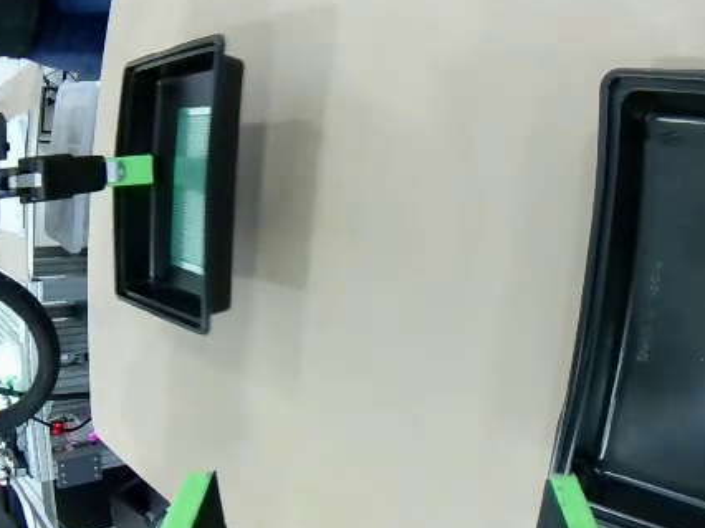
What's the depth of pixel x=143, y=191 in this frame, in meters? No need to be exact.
0.45 m.
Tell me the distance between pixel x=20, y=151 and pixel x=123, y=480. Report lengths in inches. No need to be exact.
67 in.
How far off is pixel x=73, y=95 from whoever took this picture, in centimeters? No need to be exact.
173 cm.
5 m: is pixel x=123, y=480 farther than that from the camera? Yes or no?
No.
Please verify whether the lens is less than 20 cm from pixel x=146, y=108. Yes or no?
No.
